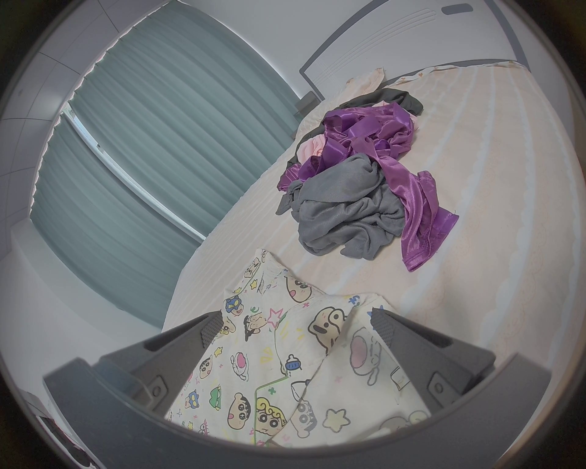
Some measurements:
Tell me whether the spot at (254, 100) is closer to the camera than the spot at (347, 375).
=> No.
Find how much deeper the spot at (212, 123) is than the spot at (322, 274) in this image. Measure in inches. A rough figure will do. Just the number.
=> 37
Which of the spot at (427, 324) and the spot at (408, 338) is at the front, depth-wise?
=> spot at (408, 338)
